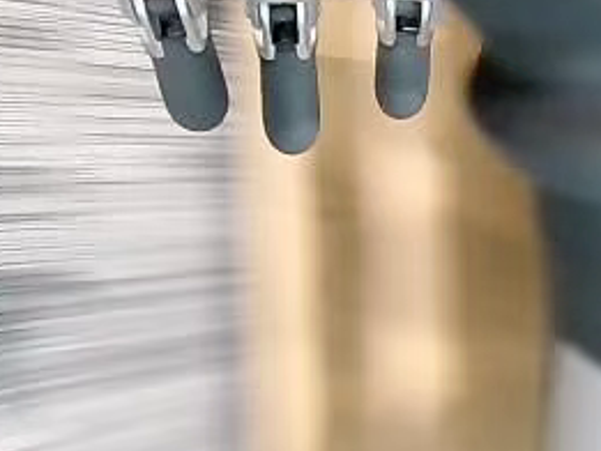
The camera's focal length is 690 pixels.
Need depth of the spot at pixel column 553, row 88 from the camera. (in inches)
2.5 in
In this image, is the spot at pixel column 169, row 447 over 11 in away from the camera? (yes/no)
yes
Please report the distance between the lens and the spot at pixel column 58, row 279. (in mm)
629 mm
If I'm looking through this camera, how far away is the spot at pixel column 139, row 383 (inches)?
26.1 in
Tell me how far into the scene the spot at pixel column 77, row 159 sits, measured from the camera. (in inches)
25.4 in
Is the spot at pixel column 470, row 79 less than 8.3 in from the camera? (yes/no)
yes
